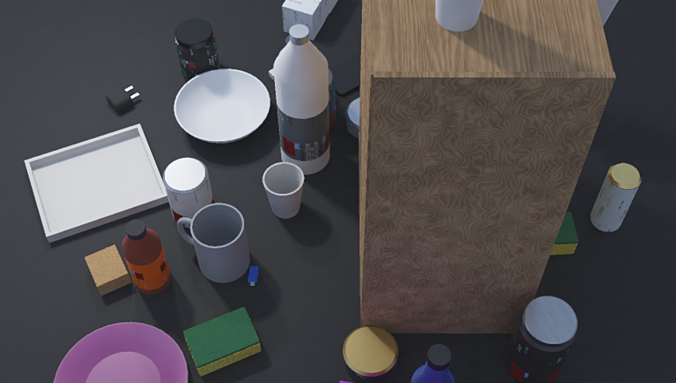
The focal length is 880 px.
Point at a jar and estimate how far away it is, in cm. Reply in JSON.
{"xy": [541, 340], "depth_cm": 122.3}
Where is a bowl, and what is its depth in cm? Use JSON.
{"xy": [222, 105], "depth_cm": 167.2}
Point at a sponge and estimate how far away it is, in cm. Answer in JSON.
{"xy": [222, 341], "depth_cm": 135.2}
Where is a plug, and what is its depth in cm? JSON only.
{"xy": [253, 275], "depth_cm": 145.4}
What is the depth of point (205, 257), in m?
1.397
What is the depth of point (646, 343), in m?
1.387
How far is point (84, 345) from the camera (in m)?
1.371
